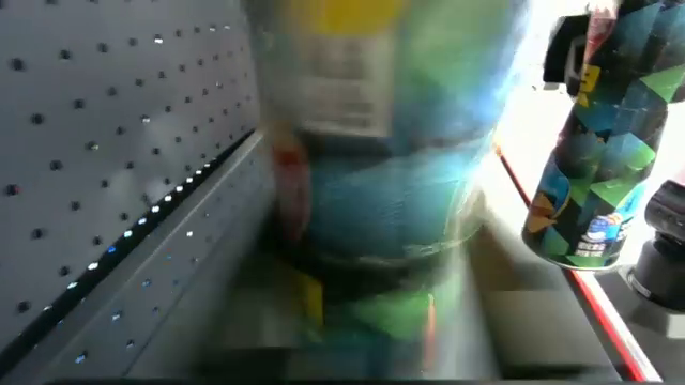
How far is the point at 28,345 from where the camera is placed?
0.576 ft
